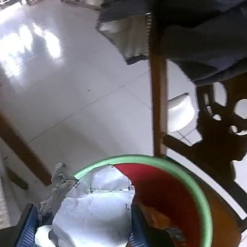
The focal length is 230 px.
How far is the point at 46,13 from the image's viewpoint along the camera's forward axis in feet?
10.777

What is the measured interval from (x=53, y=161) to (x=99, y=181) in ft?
3.863

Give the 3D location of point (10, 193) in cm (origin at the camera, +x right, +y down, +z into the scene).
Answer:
(-16.0, 9.8, 27.9)

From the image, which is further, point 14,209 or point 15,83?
point 15,83

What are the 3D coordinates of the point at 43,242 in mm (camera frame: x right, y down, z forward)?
(-36, 56, 89)

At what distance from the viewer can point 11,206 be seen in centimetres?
25.7

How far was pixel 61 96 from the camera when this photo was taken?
1620 millimetres

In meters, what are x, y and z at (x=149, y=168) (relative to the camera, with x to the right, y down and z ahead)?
(0.041, 0.068, 0.343)

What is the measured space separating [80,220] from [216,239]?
0.500 meters

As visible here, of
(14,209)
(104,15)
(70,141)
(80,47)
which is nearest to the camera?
(14,209)

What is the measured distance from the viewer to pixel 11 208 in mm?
253

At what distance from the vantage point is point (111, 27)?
0.512 metres

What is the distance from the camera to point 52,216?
0.099 meters

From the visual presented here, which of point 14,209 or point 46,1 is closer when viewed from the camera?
point 14,209

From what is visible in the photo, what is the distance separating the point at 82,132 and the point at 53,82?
671 mm

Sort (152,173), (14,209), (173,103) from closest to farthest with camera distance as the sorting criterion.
(14,209)
(152,173)
(173,103)

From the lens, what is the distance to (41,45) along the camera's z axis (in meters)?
2.382

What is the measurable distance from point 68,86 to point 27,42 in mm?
1394

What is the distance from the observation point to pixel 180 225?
341mm

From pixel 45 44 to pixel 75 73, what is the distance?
900 millimetres

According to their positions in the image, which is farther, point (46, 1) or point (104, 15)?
point (46, 1)

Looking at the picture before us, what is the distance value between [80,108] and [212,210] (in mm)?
1143

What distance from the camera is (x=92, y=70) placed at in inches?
70.00
